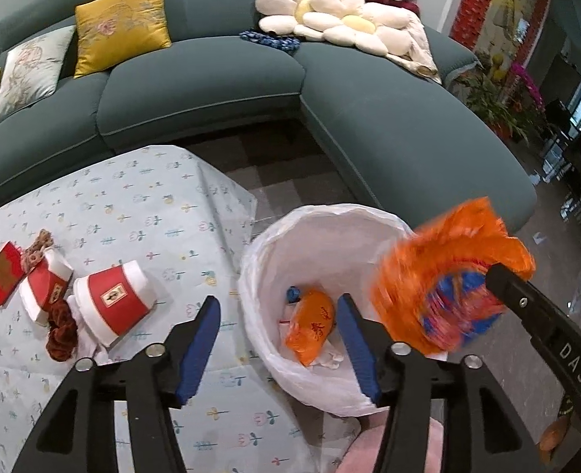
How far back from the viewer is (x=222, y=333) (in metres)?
0.25

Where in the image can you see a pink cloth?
(365, 463)

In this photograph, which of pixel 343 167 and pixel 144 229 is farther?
pixel 343 167

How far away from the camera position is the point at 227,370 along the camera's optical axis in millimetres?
230

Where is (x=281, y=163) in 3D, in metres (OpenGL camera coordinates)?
(-0.037, 0.299, -1.033)

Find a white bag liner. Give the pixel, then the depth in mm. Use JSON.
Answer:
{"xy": [318, 227], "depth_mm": 340}

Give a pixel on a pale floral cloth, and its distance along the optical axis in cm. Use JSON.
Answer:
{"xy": [129, 219], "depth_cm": 30.6}

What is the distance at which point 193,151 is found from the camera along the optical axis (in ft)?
3.28

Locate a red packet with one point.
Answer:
(3, 274)

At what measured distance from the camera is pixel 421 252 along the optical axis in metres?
0.16

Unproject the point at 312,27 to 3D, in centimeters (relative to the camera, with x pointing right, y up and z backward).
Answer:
(11.6, 95.7, -90.4)

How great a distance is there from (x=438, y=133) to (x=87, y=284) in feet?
2.74

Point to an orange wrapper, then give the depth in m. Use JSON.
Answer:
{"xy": [312, 326], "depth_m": 0.433}

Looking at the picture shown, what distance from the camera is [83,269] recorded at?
0.843 feet

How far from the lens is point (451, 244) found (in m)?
0.14

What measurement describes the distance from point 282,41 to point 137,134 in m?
0.66

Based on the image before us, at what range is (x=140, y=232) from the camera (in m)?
0.30

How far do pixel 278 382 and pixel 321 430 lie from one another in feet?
0.40

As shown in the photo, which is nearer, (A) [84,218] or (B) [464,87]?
(A) [84,218]

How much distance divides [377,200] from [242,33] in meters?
0.90

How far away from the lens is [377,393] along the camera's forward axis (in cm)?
6.5

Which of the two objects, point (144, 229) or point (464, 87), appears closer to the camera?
point (144, 229)

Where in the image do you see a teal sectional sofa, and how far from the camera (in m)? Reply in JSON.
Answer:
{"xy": [201, 84], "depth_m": 0.653}
